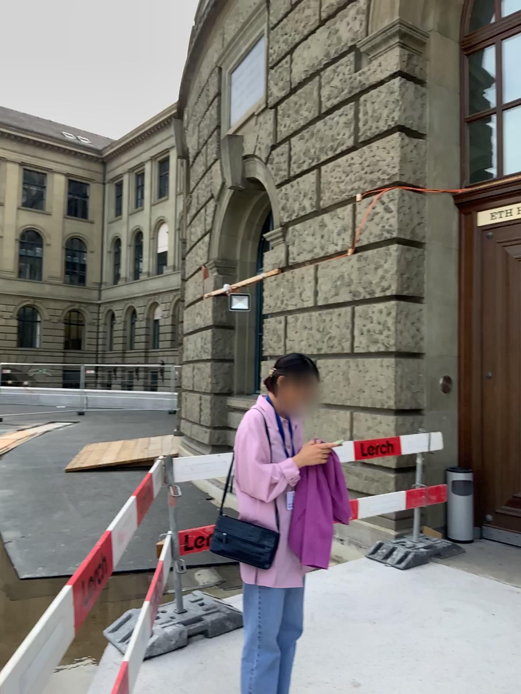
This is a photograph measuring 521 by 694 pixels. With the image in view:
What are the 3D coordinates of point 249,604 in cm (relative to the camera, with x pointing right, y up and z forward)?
(-5, -106, 237)

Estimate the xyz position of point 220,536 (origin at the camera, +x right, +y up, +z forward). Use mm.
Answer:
(-167, -767, 2314)

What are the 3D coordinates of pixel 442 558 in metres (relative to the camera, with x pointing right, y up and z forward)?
(1.45, -1.71, 4.64)

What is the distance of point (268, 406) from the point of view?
2.45m

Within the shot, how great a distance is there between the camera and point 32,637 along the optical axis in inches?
51.1

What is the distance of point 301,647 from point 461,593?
141 cm

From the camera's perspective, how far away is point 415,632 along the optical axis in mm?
3398

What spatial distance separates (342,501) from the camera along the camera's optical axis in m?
2.53

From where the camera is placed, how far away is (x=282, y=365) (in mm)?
2408

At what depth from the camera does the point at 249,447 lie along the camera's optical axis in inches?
92.4

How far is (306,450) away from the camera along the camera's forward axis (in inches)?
94.2

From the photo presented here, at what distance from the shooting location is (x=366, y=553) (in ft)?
15.6

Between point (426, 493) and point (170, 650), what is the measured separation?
2.50m

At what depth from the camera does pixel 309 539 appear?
7.71 feet
